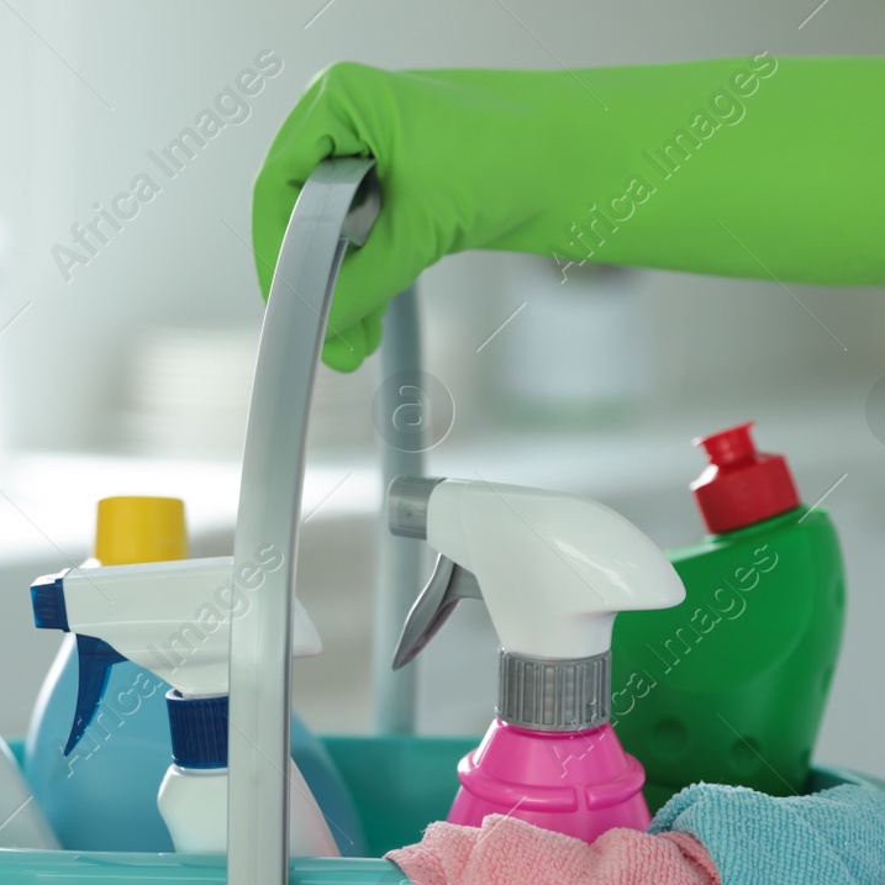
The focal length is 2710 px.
To grasp the green detergent bottle seen at (735, 636), the gripper must open about 7 centimeters.
In reality, the blue detergent bottle seen at (137, 717) is 10 centimeters wide.
Side to side, the width of the white spray bottle seen at (541, 642) is about 9 centimeters.
